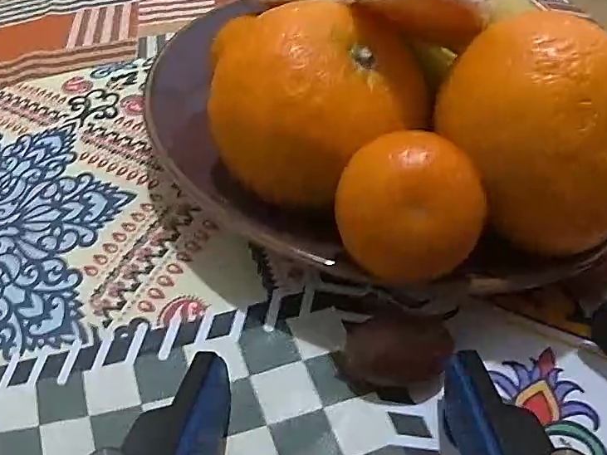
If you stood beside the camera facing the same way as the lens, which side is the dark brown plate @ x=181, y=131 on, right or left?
Left

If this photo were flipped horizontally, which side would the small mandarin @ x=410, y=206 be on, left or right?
Left

